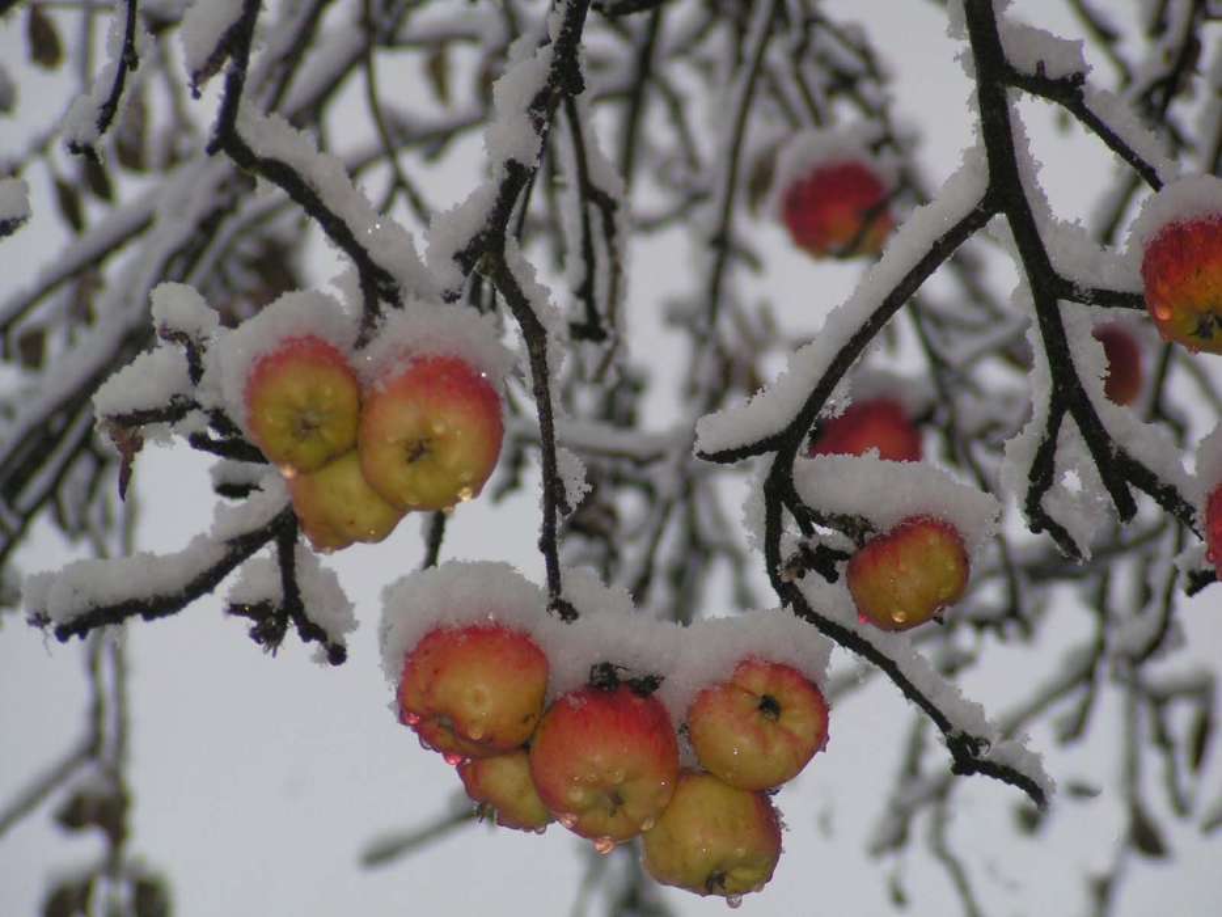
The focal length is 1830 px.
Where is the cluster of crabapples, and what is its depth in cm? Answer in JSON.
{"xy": [609, 715], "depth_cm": 53.1}
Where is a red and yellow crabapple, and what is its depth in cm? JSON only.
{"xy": [605, 761], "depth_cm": 51.6}
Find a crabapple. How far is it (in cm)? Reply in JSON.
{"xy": [430, 434], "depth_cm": 49.6}
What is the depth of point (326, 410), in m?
0.505
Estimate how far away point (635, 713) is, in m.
0.538
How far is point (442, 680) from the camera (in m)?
0.535
